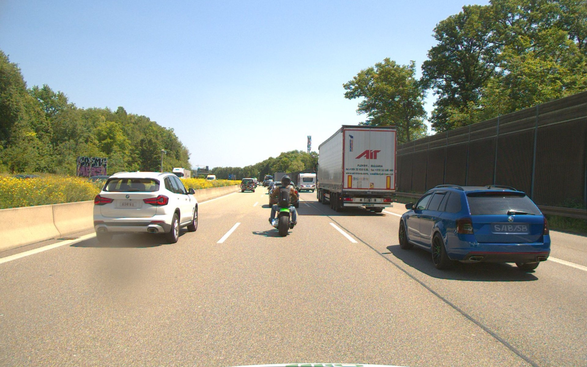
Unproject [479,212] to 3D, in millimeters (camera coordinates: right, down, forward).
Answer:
(2900, 491, 7893)

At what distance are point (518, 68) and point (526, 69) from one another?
1546 millimetres

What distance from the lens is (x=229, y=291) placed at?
6870mm

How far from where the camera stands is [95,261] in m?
9.54

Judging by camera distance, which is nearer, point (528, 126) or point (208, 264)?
point (208, 264)

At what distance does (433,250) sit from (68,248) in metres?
7.88

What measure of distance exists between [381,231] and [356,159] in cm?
757

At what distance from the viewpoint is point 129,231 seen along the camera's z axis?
34.1 feet

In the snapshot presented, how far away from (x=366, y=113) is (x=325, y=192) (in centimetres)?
4668

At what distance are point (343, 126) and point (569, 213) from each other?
9.84 m

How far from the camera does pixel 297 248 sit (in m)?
11.3

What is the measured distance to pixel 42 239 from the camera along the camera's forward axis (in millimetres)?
11834

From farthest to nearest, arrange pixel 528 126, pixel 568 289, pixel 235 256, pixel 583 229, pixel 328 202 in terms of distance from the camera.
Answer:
1. pixel 328 202
2. pixel 528 126
3. pixel 583 229
4. pixel 235 256
5. pixel 568 289

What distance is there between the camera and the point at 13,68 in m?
61.8

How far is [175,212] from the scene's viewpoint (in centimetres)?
1175

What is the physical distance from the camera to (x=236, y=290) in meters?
6.95

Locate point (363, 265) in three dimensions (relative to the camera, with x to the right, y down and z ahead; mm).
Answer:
(1227, 1518, 9222)

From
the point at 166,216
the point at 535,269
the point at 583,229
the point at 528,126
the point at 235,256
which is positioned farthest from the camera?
the point at 528,126

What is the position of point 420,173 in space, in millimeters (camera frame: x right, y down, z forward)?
(10082, -519, 40575)

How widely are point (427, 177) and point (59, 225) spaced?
100 ft

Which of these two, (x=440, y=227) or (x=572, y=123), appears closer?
(x=440, y=227)

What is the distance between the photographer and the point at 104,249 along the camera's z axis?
1092cm
